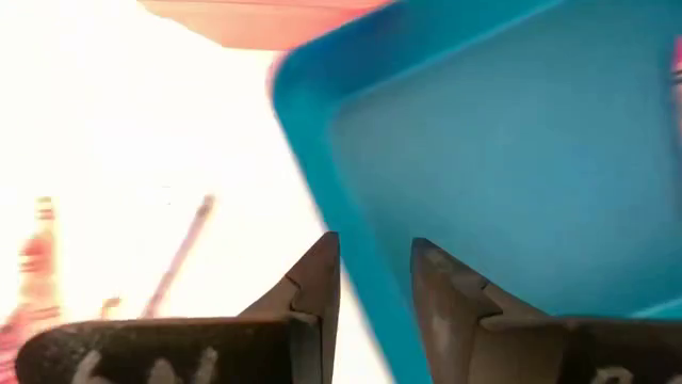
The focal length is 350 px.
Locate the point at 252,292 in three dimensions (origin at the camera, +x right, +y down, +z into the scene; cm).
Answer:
(-5.4, 5.9, 20.4)

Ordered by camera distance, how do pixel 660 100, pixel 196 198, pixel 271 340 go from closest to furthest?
pixel 271 340 < pixel 660 100 < pixel 196 198

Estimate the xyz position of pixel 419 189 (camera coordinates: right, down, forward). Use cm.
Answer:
(4.1, -0.2, 18.3)

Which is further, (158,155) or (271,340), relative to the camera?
(158,155)

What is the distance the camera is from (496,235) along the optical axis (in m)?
0.175

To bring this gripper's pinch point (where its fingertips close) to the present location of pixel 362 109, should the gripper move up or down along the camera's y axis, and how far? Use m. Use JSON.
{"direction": "up", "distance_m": 0.065}

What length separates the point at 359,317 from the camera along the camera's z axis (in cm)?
19.1

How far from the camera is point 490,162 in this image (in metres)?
0.177

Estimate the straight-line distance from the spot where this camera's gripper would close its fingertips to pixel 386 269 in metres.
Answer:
0.080

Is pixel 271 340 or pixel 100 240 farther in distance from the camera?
pixel 100 240

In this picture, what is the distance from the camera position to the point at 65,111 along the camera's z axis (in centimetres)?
23.9

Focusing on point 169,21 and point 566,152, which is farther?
point 169,21

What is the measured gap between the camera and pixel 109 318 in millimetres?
221

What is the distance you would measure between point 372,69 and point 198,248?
0.148 meters

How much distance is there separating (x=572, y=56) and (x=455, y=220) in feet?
0.331

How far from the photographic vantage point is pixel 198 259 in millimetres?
212

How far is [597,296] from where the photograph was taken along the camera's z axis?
0.165 m

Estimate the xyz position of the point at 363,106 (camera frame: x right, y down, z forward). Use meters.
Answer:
(0.012, -0.048, 0.190)

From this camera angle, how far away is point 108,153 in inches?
9.05

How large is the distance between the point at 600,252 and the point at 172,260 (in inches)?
9.41

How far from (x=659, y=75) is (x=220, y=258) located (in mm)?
251

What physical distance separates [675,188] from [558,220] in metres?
0.053

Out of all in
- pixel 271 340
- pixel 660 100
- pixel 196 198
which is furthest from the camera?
pixel 196 198

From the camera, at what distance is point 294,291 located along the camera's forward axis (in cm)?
6.8

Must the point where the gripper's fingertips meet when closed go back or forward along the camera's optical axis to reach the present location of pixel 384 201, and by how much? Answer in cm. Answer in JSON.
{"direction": "forward", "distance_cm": 7.7}

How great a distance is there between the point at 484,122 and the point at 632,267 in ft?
0.323

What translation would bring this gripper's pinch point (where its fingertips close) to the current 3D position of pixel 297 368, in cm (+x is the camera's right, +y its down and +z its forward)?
(-1.7, 0.5, -6.4)
